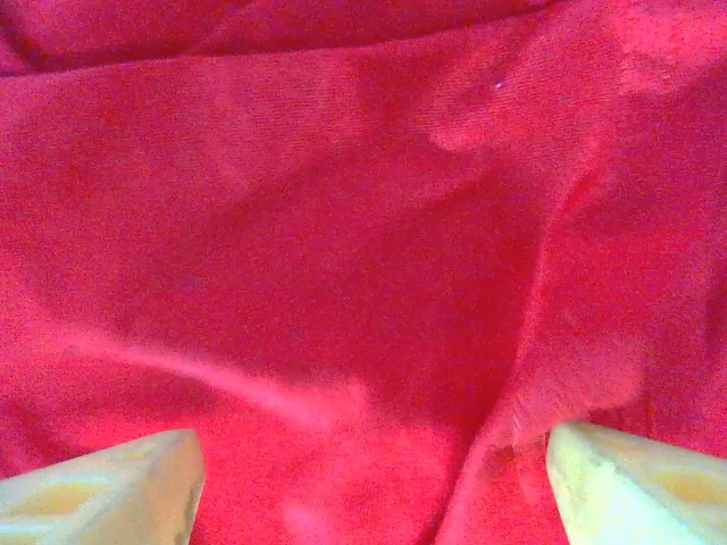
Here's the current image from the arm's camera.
(1) please estimate depth for the spot at (240,147)
[mm] No need to be exact.
Solution: It's 102mm away.
(2) What is the depth value of the spot at (629,413) in mm? No need to be exact.
Solution: It's 90mm away.
(3) Let me know the depth of the spot at (411,400). [mm] No need to be exact.
Solution: Roughly 100mm from the viewpoint.
(4) So how far away from us is the spot at (546,119) in this picture in mm? No need to be exact.
Solution: 94mm, roughly.
(5) How far back from the lens is the spot at (615,42) in mm? No need to be exact.
Solution: 90mm.
(6) the depth at the spot at (367,61) in mm? No need to be exact.
Solution: It's roughly 96mm from the lens.
